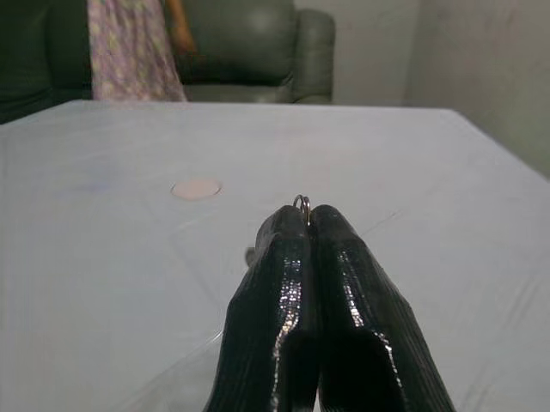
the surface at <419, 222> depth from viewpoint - 11.5 inches
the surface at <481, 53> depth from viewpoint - 38.6 inches
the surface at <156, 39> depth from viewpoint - 44.5 inches
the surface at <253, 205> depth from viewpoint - 12.2 inches
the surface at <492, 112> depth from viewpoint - 35.8 inches
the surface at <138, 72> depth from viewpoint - 43.3 inches
